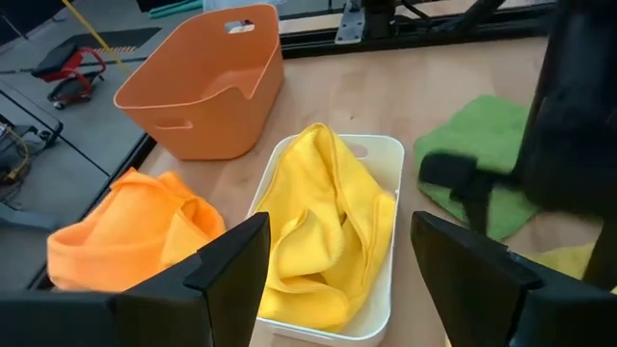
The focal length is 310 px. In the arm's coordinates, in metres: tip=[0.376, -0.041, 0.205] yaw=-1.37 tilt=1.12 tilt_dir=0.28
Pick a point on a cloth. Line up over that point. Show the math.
Cloth: pixel (329, 205)
Spot straight below the gripper: below the image
Offset right in the image ≈ -0.016 m
Offset up in the image ≈ 0.115 m
Image right, in the arm's axes = (cos(yaw), sin(yaw)) = (cos(-1.37), sin(-1.37)) = (0.199, -0.980)
Image up, in the arm's axes = (-sin(yaw), cos(yaw)) = (0.980, 0.199)
Move = offset right · image right + offset up · image up = -0.016 · (0.199, -0.980) + 0.115 · (0.980, 0.199) = (0.110, 0.039) m
Target = tip + move = (0.376, -0.041) + (0.110, 0.039) = (0.486, -0.002) m
Length of the move = √(0.110² + 0.039²) = 0.117 m
Lined up already (within 0.02 m)? 0.117 ≥ 0.02, so no
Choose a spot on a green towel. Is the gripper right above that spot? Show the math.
Green towel: pixel (480, 134)
Spot straight below the gripper: below the image
Offset right in the image ≈ 0.164 m
Offset up in the image ≈ 0.230 m
Image right, in the arm's axes = (cos(yaw), sin(yaw)) = (cos(-1.37), sin(-1.37)) = (0.199, -0.980)
Image up, in the arm's axes = (-sin(yaw), cos(yaw)) = (0.980, 0.199)
Move = offset right · image right + offset up · image up = 0.164 · (0.199, -0.980) + 0.230 · (0.980, 0.199) = (0.258, -0.115) m
Target = tip + move = (0.376, -0.041) + (0.258, -0.115) = (0.634, -0.156) m
Length of the move = √(0.258² + (-0.115)²) = 0.282 m
Lined up (within 0.02 m)? 0.282 ≥ 0.02, so no
